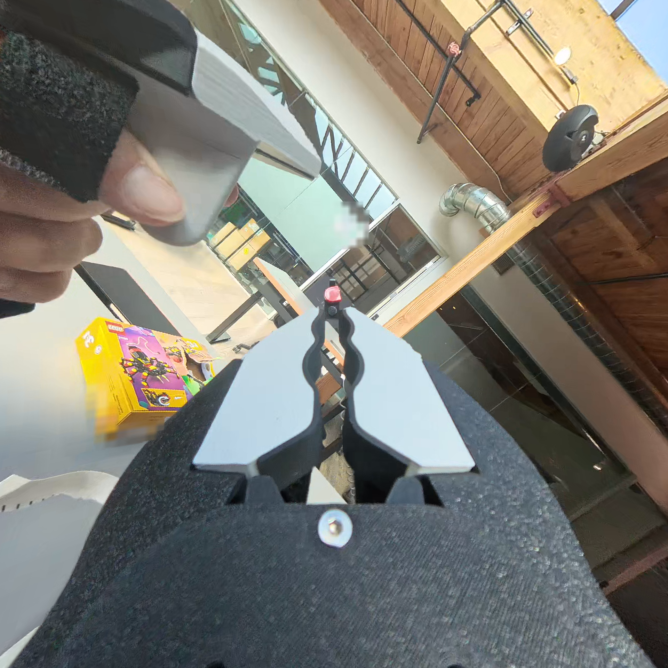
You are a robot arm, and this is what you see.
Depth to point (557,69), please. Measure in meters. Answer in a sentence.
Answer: Seen from the camera, point (557,69) lies at a depth of 2.274 m.
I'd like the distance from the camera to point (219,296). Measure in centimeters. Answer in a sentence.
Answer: Seen from the camera, point (219,296) lies at a depth of 303.8 cm.
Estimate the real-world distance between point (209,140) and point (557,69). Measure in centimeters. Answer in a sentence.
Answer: The actual distance between point (209,140) and point (557,69) is close to 354.3 cm.
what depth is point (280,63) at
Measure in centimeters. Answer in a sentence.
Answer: The distance from the camera to point (280,63) is 372.9 cm.
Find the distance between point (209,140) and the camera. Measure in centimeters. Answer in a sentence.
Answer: From the viewpoint of this photo, point (209,140) is 9.1 cm away.
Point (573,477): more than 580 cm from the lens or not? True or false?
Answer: false
